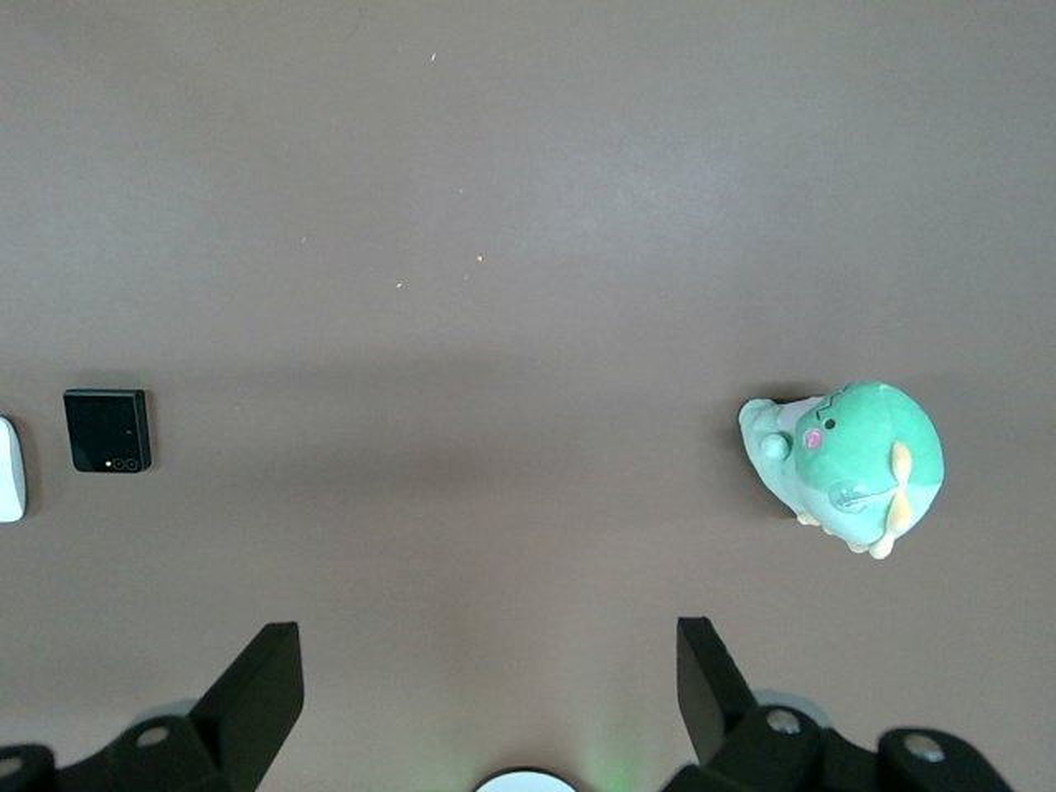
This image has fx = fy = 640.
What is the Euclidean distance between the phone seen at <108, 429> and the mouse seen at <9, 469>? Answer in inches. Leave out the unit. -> 4.3
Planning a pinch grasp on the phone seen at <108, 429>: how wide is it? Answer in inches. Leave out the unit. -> 3.1
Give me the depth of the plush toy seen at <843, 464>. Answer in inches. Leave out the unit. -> 18.3
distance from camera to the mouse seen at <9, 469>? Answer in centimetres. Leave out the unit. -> 63.0
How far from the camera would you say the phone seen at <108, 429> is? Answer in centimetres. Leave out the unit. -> 62.6
